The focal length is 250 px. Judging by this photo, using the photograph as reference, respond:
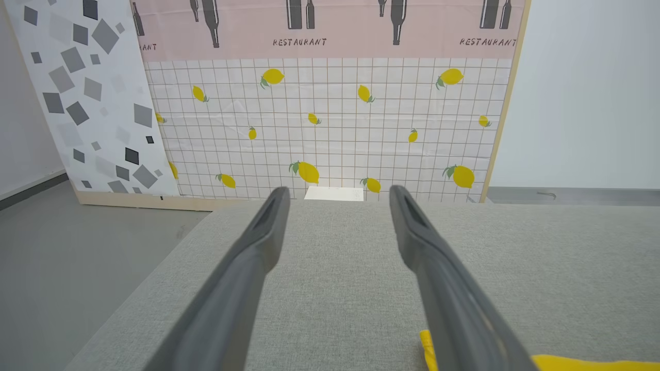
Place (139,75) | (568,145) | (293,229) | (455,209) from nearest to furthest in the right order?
(293,229)
(455,209)
(139,75)
(568,145)

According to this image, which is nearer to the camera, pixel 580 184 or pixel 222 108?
pixel 222 108

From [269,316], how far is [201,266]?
13.4 centimetres

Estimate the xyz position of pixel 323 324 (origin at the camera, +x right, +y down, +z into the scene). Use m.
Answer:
(-0.006, 0.142, 0.239)

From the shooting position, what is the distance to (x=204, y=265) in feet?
1.075

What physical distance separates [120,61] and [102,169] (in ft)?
1.631

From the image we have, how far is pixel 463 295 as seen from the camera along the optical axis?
0.059 metres

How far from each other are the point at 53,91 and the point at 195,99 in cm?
59.6

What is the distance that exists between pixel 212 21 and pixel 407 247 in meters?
0.952

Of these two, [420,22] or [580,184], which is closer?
[420,22]

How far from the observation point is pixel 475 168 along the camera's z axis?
92.1 cm

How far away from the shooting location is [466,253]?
31.9cm

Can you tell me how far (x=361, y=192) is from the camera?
94.7cm

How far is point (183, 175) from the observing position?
1022mm

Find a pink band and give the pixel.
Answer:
[345,21]

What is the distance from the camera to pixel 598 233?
1.158 feet

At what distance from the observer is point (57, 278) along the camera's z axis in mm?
782

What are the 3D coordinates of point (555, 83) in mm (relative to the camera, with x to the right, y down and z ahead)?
(801, -333, 858)
